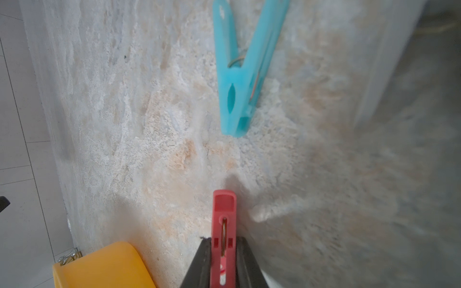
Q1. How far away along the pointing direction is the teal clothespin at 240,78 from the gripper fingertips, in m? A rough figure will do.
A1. 0.01 meters.

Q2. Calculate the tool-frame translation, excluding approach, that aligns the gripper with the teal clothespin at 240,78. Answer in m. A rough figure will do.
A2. 0.01 meters right, then 0.08 meters up.

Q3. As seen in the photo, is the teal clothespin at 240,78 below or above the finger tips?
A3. Above.

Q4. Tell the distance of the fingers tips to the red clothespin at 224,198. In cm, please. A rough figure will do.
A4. 3 centimeters.

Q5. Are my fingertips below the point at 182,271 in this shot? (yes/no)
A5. No.

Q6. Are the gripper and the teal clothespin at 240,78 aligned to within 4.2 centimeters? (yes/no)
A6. No.

